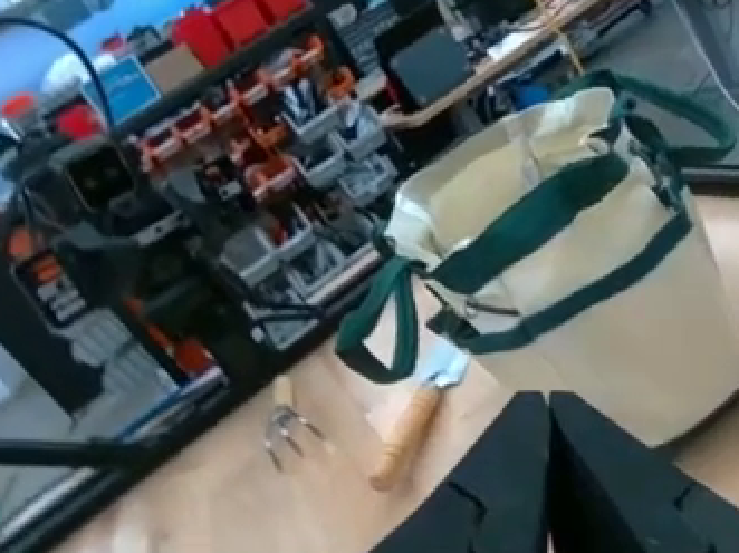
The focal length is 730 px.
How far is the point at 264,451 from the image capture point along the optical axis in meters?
0.622

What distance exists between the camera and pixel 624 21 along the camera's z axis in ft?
16.663

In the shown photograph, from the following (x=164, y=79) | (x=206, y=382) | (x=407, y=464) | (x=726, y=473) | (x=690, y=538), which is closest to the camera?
(x=690, y=538)

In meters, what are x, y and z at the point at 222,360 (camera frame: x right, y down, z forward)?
(-0.145, 0.085, 0.751)

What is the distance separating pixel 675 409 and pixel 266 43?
2.211m

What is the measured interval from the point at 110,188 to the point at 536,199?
415mm

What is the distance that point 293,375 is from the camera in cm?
73.6

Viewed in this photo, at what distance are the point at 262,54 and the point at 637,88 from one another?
2.076 meters

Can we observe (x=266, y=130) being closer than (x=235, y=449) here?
No

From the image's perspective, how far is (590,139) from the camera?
0.292 meters

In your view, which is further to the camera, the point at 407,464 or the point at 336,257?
the point at 336,257

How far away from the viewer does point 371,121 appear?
7.919ft

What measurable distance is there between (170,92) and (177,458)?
1780 mm

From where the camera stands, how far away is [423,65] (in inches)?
92.95

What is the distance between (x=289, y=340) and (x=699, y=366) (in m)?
0.513

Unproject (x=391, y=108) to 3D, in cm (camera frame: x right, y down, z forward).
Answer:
(9.1, -61.5, 266.2)

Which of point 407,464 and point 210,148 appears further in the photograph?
point 210,148

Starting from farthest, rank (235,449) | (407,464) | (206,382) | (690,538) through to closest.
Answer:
(206,382)
(235,449)
(407,464)
(690,538)

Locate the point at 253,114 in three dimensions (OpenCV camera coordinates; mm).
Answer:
(-361, -519, 2397)

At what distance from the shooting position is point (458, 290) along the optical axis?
0.303 metres

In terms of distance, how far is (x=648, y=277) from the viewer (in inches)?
11.47

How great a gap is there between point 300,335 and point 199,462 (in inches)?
6.24

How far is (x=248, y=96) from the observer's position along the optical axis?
2355 millimetres
